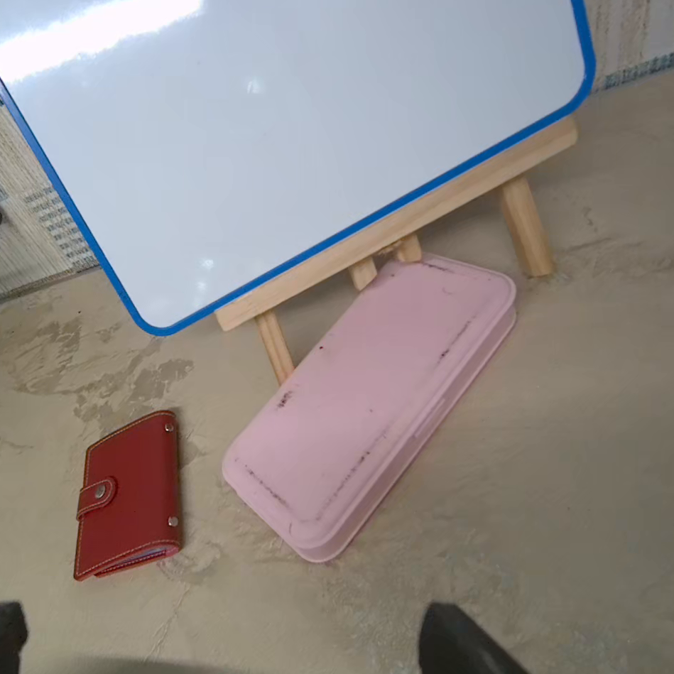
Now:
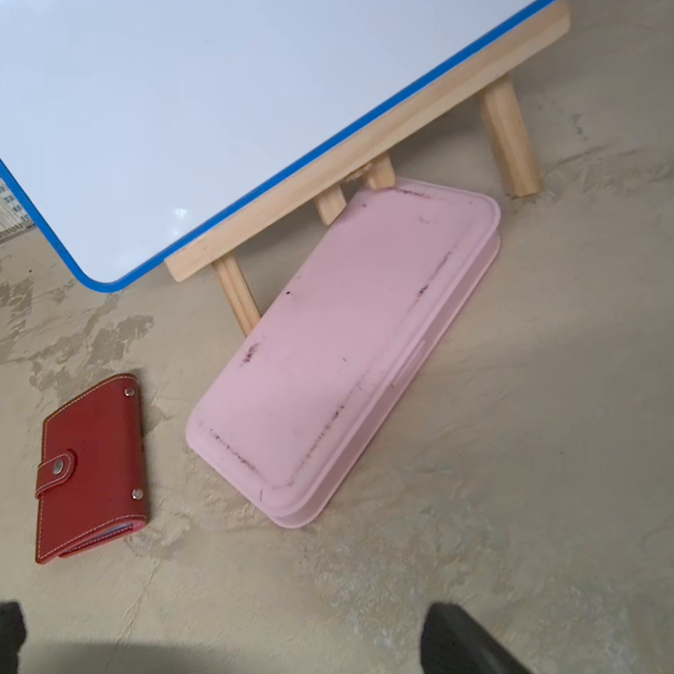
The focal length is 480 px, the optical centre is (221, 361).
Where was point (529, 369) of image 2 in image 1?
[540, 431]
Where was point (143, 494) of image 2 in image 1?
[177, 522]
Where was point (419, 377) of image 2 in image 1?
[439, 432]
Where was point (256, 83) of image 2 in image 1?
[304, 169]
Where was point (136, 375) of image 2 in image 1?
[175, 413]
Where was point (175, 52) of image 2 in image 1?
[237, 141]
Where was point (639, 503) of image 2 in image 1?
[639, 559]
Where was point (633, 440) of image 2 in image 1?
[635, 502]
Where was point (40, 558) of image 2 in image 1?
[78, 575]
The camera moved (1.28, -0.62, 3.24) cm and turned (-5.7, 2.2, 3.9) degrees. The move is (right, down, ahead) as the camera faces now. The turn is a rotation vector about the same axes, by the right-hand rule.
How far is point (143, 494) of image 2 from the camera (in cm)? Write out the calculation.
Same point in image 1: (177, 522)
Lens distortion: small, but non-square pixels can throw off triangulation
Depth by eye ~ 29.7 cm
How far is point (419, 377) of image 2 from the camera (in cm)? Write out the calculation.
Same point in image 1: (439, 432)
Lens distortion: small
With the camera's turn undone = (439, 432) rotated by (5.7, -2.2, -3.9) degrees = (418, 369)
Disparity in y = 369 - 377 = -8 px, too small to triangulate
Depth by eye ~ 26.2 cm
